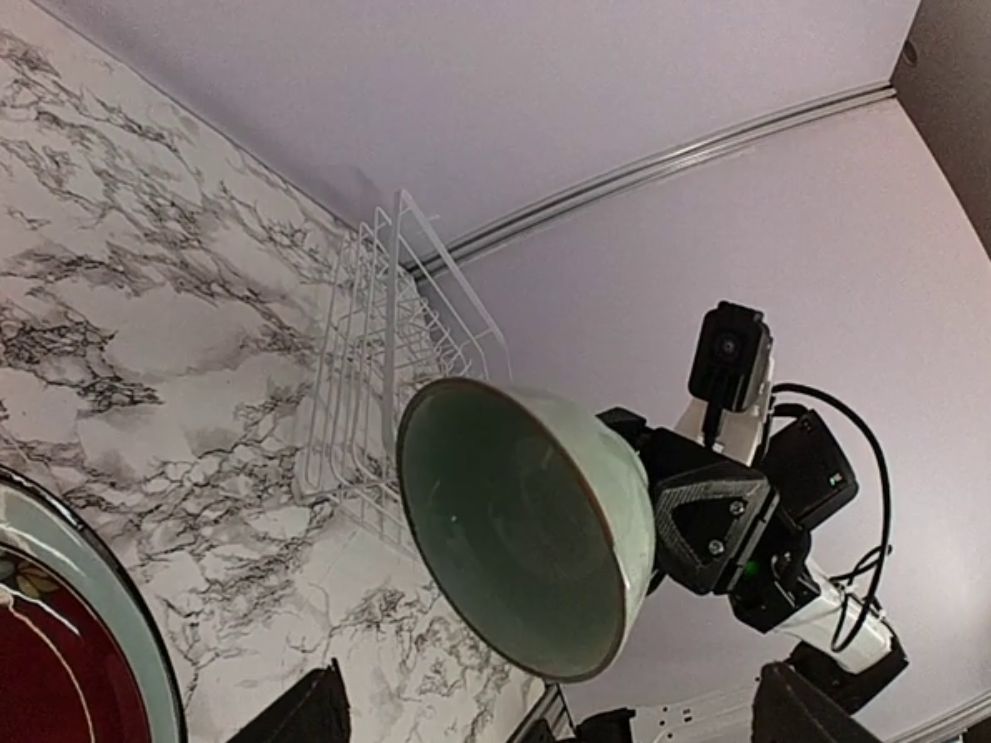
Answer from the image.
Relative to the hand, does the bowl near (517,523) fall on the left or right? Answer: left
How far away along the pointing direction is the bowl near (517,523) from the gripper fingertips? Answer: about 12.6 cm
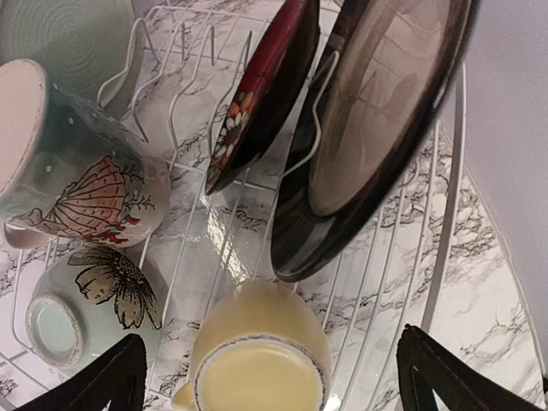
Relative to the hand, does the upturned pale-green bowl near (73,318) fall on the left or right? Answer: left
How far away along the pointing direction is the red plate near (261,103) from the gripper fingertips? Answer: about 6.2 cm
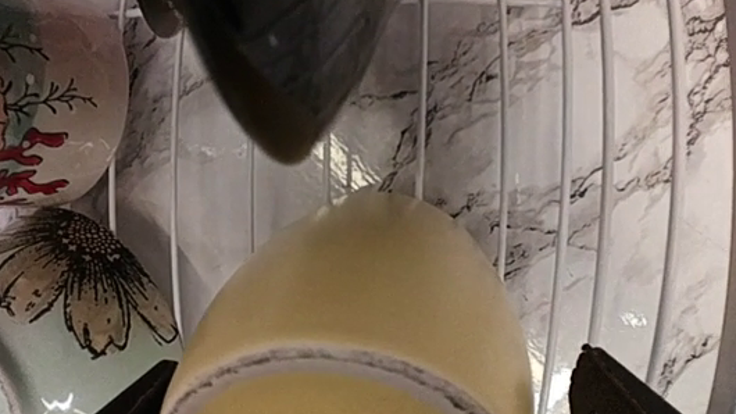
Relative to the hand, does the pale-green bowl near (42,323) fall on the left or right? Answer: left
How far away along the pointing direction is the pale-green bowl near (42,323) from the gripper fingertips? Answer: about 2.7 cm
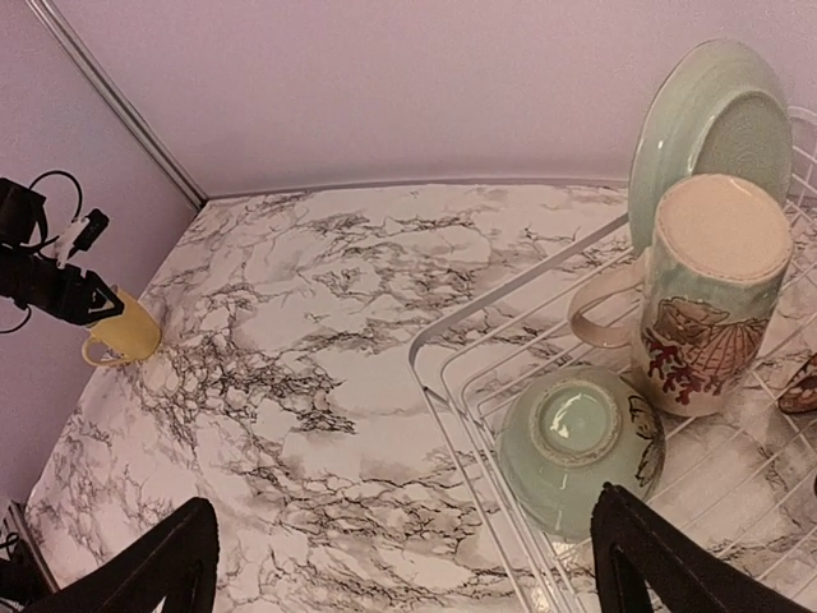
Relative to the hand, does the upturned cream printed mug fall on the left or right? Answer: right
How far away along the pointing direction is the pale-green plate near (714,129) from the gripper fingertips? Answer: about 16.7 cm
